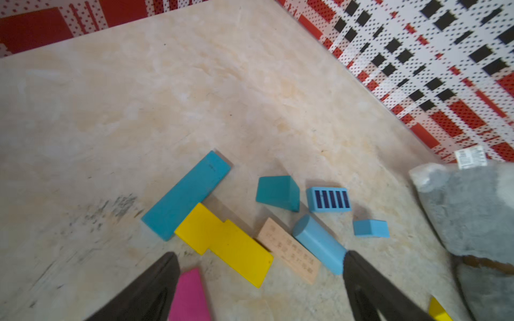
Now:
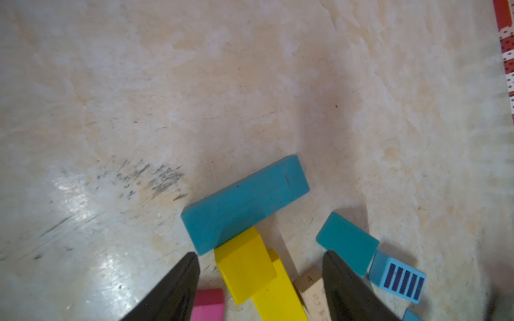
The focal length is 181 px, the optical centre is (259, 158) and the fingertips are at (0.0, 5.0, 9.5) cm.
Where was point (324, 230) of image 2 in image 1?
[259, 192]
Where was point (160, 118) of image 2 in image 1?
[107, 168]
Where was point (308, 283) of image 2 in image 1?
[259, 229]
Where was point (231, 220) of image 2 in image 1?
[181, 207]
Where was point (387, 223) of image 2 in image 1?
[304, 169]
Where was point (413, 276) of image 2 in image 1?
[336, 192]
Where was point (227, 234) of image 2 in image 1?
[180, 217]
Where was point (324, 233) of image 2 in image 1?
[260, 194]
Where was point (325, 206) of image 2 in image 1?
[252, 176]
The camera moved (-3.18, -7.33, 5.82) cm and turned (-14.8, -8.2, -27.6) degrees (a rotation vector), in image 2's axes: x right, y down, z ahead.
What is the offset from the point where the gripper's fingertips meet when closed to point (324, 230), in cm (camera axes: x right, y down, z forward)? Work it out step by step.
In image 1: (259, 192)
Lens distortion: small
With the camera's turn undone = (259, 192) rotated by (14.8, 8.2, 27.6) degrees = (279, 149)
Parallax in y = 149 - 230 = -81 px
Pixels from centre = 149 - 158 = -9 px
Depth = (focal length * move down - pixels from centre * move ahead) / parallax = (181 * (-7.33) - (-9) * 5.82) / (-81) = (-1326.73 - (-52.38)) / (-81) = -1274.35 / (-81) = 15.7 cm
Right of the camera ≈ 5.7 cm
Down from the camera ≈ 5.9 cm
From the fingertips = (right, down, depth) - fingertips = (5.7, 5.9, 15.7) - (0.0, 5.0, 9.5) = (5.7, 0.9, 6.2) cm
Is that point where the fingertips would close? no
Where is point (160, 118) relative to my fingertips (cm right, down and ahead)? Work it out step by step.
In image 1: (107, 168)
Lens distortion: small
With the camera's turn undone = (107, 168) rotated by (14.8, 8.2, 27.6) degrees = (160, 60)
Parallax in y = 60 - 118 = -58 px
Pixels from centre = 60 - 158 = -98 px
Depth = (focal length * move down - pixels from centre * move ahead) / parallax = (181 * (-7.33) - (-98) * 5.82) / (-58) = (-1326.73 - (-570.36)) / (-58) = -756.37 / (-58) = 13.0 cm
Right of the camera ≈ -7.1 cm
Down from the camera ≈ -2.7 cm
From the fingertips = (right, down, depth) - fingertips = (-7.1, -2.7, 13.0) - (0.0, 5.0, 9.5) = (-7.1, -7.7, 3.5) cm
Is that point where the fingertips would close? no
